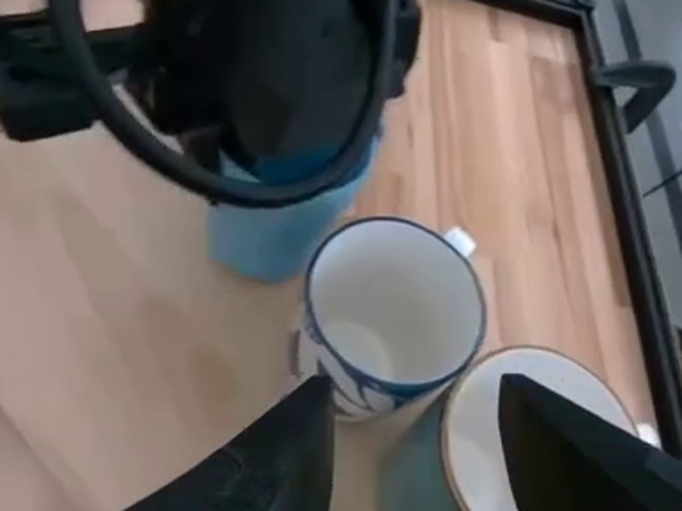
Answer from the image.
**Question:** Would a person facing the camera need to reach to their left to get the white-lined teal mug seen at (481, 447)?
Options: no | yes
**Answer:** yes

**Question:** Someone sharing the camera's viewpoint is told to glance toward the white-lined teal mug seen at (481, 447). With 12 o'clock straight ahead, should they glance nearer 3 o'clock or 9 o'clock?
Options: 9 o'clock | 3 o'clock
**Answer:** 3 o'clock

